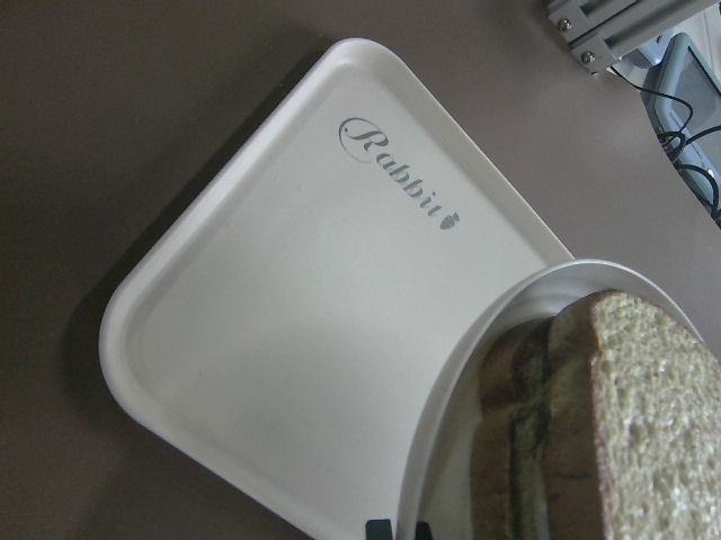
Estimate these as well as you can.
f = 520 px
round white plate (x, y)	(451, 473)
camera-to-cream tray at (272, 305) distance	22.3 centimetres
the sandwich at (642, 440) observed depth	13.1 centimetres
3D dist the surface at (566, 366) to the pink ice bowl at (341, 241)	Not in this picture
